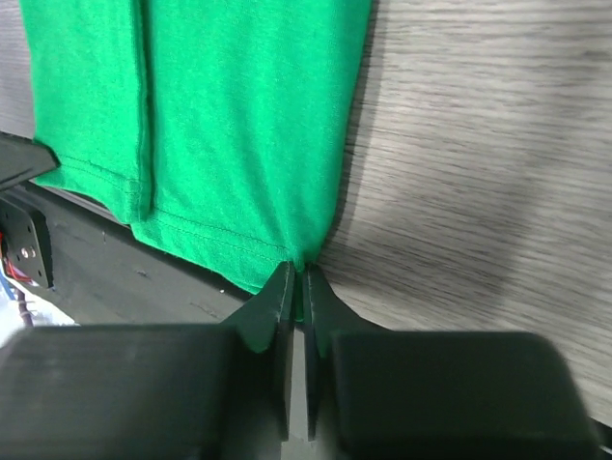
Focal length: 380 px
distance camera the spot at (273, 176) roughly 14.3 cm
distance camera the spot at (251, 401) roughly 5.6 cm
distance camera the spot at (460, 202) roughly 11.2 cm
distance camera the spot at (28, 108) roughly 25.8 cm
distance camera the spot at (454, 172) roughly 11.0 cm
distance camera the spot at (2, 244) roughly 33.1 cm
